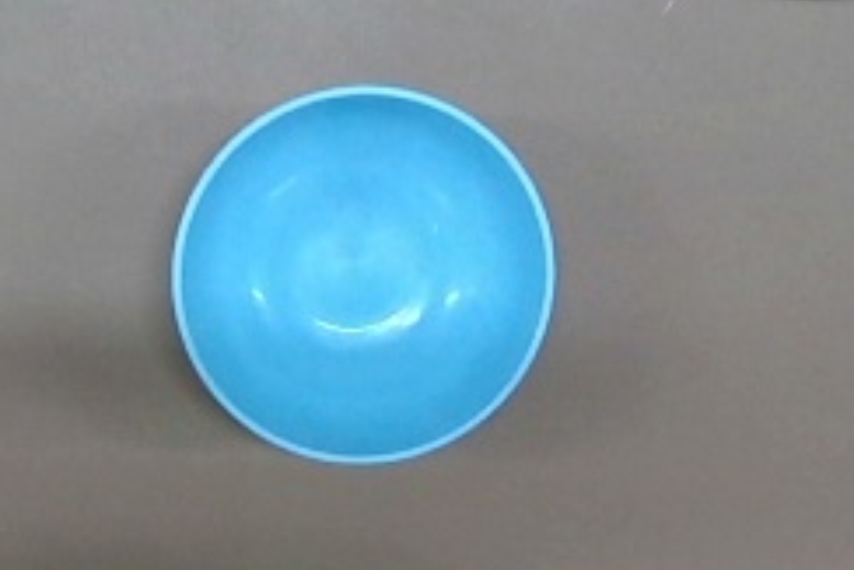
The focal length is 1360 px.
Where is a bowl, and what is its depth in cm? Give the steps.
Position in the image: (365, 253)
Edges: (195, 359), (533, 190)
Apparent size = sqrt((533 - 195)**2 + (359 - 190)**2) = 378 px
True size ~ 13.4 cm
Depth = focal length * true size / apparent size = 1360 * 13.4 / 378 = 48.2 cm
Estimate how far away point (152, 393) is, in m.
0.54
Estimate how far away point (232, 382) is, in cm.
49.8
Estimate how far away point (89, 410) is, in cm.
54.0
